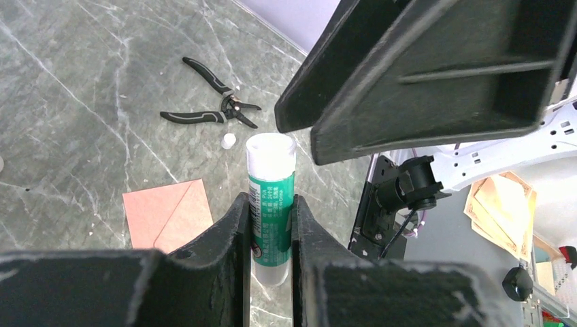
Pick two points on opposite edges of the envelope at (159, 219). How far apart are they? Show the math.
Physical size ≈ 10.7 cm
Edges: (129, 226), (209, 210)
Size in the image = √((209 − 129)² + (226 − 210)²) = 82 px
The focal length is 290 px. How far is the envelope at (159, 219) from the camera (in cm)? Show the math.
Depth = focal length × physical size ÷ size in the image = 290 × 10.7 ÷ 82 = 37.8 cm
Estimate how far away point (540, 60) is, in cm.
9.2
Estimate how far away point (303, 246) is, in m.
0.083
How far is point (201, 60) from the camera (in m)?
0.540
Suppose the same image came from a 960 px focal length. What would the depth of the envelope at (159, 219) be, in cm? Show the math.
Depth = focal length × physical size ÷ size in the image = 960 × 10.7 ÷ 82 = 125.3 cm
